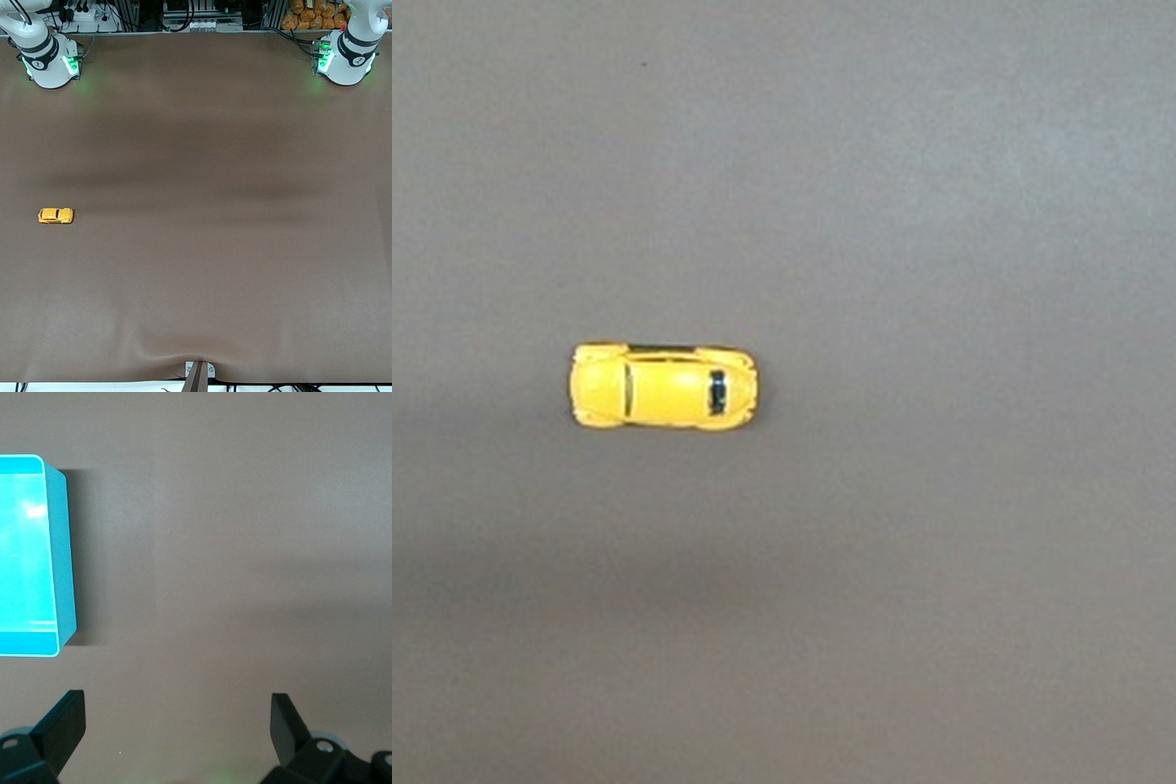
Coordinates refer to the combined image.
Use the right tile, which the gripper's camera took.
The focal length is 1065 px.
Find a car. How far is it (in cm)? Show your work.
Location: (664, 387)
Endpoints: (567, 384), (757, 389)
Size in pixels = √((757 − 567)² + (389 − 384)²) = 190 px
Real size ≈ 10.4 cm
Distance from the camera = focal length × real size ÷ size in pixels = 1065 × 10.4 ÷ 190 = 58.3 cm
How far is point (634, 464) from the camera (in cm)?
62.8
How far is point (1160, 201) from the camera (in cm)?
58.9
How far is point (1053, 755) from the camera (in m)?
0.66
